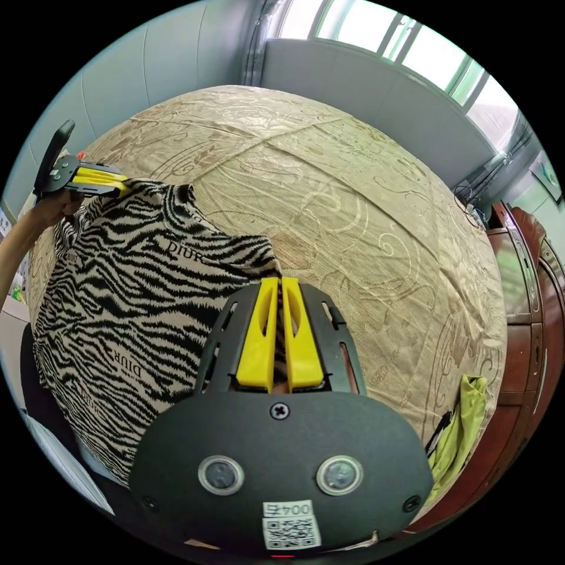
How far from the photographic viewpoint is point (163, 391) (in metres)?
0.13

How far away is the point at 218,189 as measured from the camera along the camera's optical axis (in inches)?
8.32

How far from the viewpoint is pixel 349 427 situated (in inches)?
1.56

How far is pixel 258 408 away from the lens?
0.151 ft

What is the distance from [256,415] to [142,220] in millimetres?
292

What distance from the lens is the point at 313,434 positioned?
39mm

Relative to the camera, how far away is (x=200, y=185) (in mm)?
213

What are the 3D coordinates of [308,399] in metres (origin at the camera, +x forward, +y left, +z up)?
(0.048, -0.008, -0.038)

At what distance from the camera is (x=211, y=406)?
45mm

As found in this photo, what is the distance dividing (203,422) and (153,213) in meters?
0.28

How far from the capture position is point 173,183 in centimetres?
21.1

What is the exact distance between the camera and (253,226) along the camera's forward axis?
0.19 metres

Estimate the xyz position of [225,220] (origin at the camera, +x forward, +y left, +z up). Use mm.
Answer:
(194, 77, 87)

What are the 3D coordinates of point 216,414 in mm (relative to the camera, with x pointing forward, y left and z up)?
(43, 23, -42)

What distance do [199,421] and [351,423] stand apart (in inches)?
1.98
